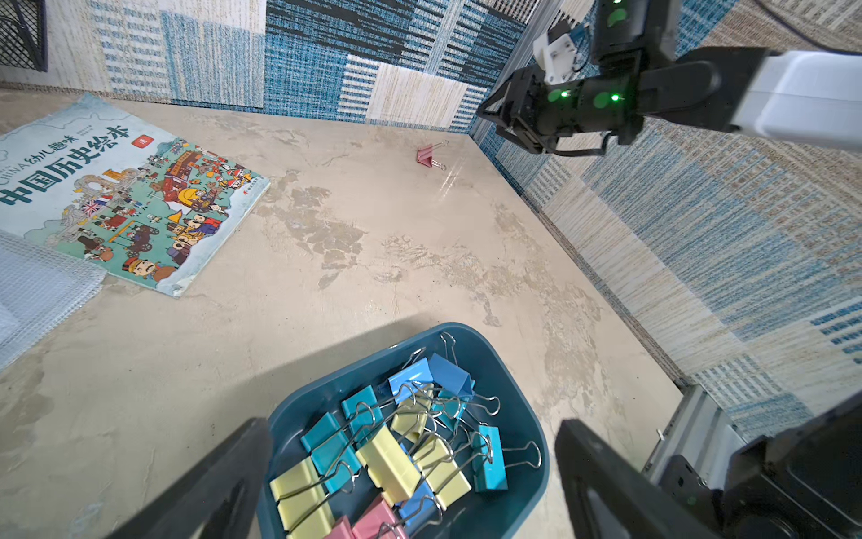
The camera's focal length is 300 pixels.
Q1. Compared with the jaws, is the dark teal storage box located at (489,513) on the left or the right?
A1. right

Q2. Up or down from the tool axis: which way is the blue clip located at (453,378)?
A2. down

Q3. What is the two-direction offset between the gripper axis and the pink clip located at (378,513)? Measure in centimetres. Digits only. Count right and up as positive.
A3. (-3.0, -18.6)

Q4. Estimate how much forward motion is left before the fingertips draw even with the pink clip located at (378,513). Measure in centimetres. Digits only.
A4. 6.6

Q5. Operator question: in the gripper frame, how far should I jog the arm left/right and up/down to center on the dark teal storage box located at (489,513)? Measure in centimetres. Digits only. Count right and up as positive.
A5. (6.5, -22.1)

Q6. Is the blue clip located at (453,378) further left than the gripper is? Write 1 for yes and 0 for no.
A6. 0

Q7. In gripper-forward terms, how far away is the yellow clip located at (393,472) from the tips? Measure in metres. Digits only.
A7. 0.082

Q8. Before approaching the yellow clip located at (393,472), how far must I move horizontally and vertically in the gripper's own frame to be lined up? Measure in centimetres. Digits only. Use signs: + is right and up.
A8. (-1.9, -16.3)

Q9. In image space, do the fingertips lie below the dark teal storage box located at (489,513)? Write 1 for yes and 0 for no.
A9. 0

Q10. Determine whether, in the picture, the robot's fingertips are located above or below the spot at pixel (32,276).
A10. below

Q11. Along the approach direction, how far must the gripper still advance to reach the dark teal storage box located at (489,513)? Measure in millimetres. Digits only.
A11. 82

